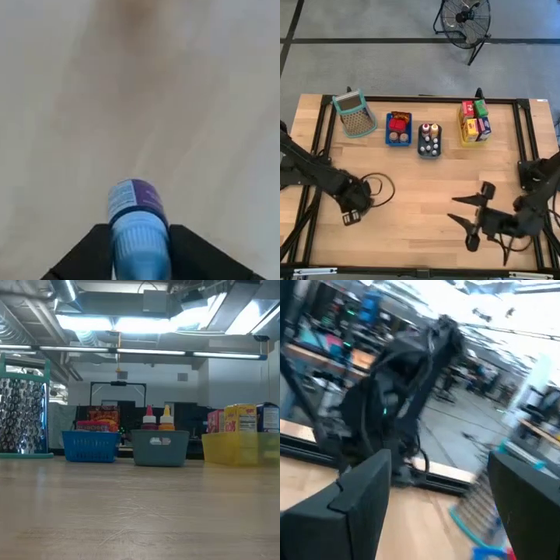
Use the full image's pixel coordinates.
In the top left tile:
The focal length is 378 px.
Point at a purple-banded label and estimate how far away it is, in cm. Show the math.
Location: (147, 196)
Edges: (110, 200), (158, 197)
Span in the image = √((158 - 110)² + (200 - 197)²) = 48 px
Physical span ≈ 1.5 cm
Distance = focal length × physical span / span in the image = 378 × 1.5 / 48 = 11.8 cm
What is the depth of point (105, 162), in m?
0.18
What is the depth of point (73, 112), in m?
0.17
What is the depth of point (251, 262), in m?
0.22
